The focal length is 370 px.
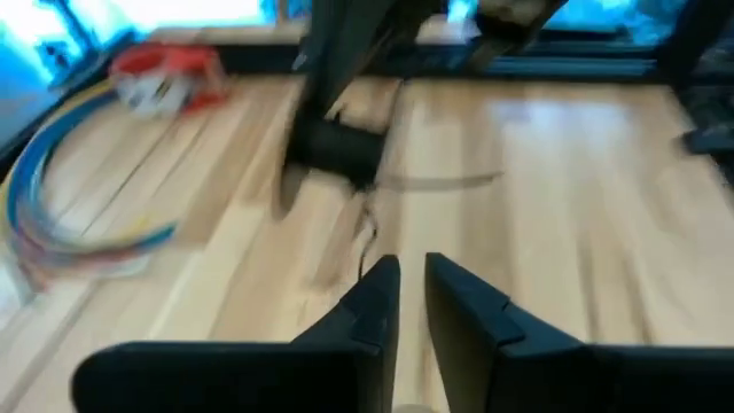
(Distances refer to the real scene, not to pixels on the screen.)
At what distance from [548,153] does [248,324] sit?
325mm

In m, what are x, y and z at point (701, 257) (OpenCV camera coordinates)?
(0.260, 0.037, 0.288)

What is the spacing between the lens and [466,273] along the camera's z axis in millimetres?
88

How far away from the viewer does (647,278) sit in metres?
0.280

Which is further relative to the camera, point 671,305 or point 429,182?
point 429,182

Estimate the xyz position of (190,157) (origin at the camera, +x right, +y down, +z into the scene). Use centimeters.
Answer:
(-20.2, -5.9, 41.5)

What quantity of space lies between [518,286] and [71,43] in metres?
3.404

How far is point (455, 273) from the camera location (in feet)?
0.287

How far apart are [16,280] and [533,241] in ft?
1.471

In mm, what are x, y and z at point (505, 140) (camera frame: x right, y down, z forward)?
(143, -74, 393)

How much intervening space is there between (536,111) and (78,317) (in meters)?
0.484

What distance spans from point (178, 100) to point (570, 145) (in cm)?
46.2

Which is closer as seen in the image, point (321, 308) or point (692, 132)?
point (321, 308)

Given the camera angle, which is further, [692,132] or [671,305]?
[692,132]

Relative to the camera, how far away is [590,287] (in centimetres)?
27.8

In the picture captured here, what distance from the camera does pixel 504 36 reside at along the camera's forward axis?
197mm

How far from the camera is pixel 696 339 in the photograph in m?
0.249

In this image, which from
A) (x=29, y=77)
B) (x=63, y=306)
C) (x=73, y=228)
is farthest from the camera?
(x=29, y=77)

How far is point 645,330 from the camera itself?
10.02 inches

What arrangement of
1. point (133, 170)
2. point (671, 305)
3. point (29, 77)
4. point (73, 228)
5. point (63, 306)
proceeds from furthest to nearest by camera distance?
point (29, 77), point (133, 170), point (73, 228), point (63, 306), point (671, 305)

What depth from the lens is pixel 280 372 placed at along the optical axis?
35 millimetres

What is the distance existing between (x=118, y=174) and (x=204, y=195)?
0.116 meters

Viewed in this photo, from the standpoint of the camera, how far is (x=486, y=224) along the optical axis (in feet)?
1.064
